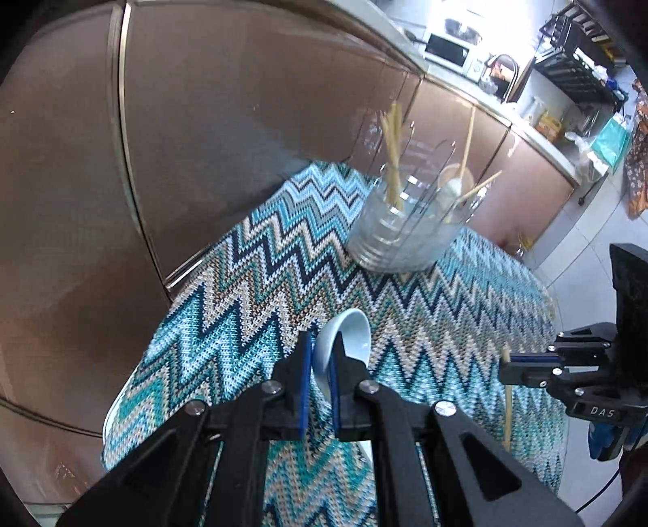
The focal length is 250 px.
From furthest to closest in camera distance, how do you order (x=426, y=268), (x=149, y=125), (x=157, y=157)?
(x=426, y=268)
(x=157, y=157)
(x=149, y=125)

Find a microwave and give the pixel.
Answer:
(449,48)

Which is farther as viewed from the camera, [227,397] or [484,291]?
[484,291]

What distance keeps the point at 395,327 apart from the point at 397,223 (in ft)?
0.365

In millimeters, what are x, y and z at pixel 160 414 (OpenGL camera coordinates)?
(-127, -112, -144)

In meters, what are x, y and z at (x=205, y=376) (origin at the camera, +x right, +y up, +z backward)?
(-0.095, -0.085, -0.177)

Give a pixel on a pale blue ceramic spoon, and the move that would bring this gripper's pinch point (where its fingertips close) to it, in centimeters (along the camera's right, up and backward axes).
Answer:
(350,336), offset (1.6, 0.1, 0.4)

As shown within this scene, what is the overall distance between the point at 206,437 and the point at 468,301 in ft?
1.184

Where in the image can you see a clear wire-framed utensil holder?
(408,227)

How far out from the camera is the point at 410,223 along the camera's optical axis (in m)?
0.237

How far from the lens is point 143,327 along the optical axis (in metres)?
0.253

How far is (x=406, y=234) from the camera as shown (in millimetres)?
248

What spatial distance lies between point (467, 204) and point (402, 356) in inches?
7.59

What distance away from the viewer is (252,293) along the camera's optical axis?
9.47 inches

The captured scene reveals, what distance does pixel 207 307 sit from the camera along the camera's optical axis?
0.215 m

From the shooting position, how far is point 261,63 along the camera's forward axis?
7.23 inches

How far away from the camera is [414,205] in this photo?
0.229 metres

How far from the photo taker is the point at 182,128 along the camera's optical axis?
167 millimetres

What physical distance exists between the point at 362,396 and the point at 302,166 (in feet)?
1.377

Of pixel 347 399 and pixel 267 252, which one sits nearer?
pixel 347 399
